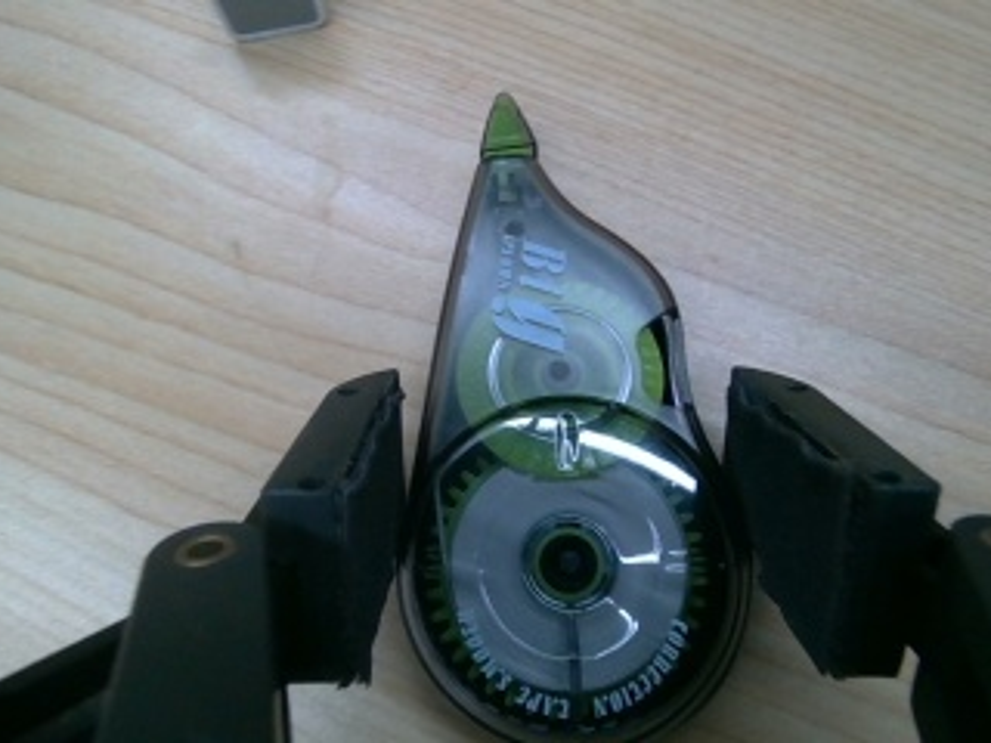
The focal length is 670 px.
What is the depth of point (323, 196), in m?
0.124
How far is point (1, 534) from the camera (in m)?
0.107
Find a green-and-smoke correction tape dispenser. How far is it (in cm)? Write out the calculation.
Pixel: (574, 592)
Opposite edges: (425, 407), (705, 441)
Span in the image = sqrt((705 - 425)^2 + (441 - 407)^2) = 282 px
True span ≈ 3.7 cm
Distance = focal length * true span / span in the image = 670 * 3.7 / 282 = 8.8 cm
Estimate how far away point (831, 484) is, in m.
0.069
